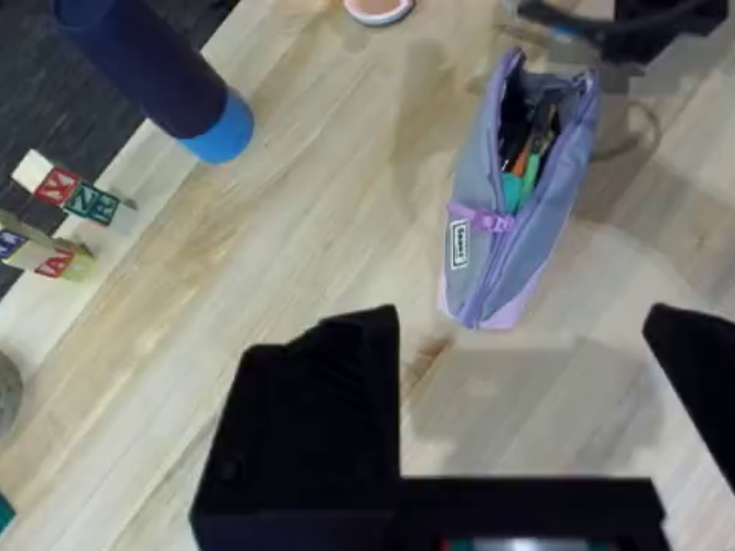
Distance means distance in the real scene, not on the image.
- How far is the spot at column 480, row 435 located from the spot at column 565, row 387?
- 8.1 cm.
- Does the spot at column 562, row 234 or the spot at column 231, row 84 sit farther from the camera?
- The spot at column 231, row 84.
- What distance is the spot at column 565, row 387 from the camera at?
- 45.3 cm.
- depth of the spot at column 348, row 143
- 55.1 cm.
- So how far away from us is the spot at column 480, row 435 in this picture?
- 46.1 cm.
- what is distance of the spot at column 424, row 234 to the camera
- 51.1 cm.
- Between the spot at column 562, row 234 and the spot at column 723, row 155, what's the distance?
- 15.0 cm.
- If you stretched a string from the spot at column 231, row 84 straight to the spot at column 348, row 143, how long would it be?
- 15.1 cm.
